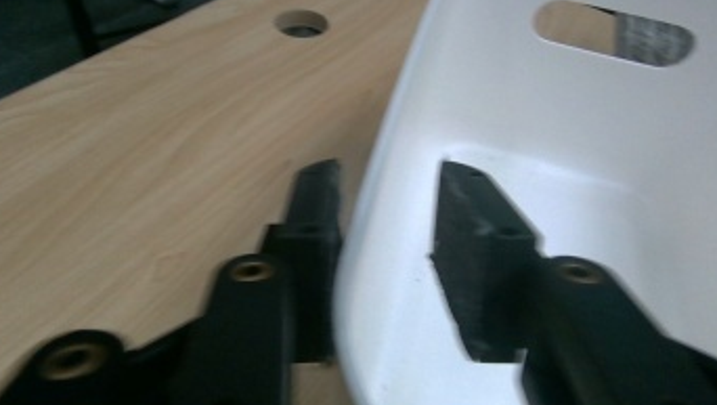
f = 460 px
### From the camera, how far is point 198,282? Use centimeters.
The depth is 23.8 centimeters.

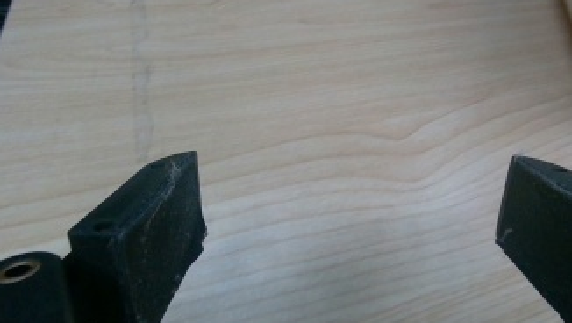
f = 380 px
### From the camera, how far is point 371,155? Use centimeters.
The depth is 17.7 centimeters.

